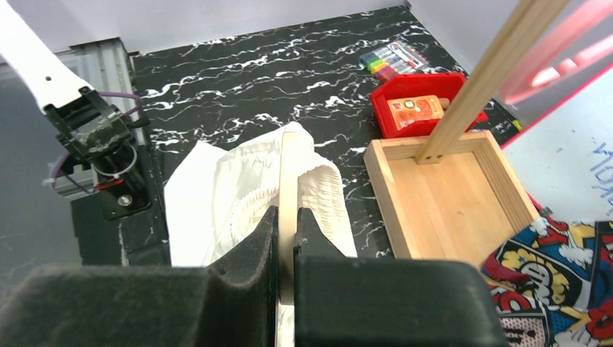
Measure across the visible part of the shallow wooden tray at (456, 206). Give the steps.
Actual size ≈ 24.5 cm
Edges: (379, 206), (527, 195)
Size in the image = √((527 - 379)² + (206 - 195)²) = 148 px
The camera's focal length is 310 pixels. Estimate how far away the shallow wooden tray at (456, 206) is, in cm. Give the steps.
Depth = focal length × actual size / size in the image = 310 × 24.5 / 148 = 51.3 cm
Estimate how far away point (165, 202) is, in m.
0.495
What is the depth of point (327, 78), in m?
0.674
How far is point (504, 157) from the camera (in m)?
0.547
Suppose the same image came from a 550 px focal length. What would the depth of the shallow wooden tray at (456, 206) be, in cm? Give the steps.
Depth = focal length × actual size / size in the image = 550 × 24.5 / 148 = 91.0 cm
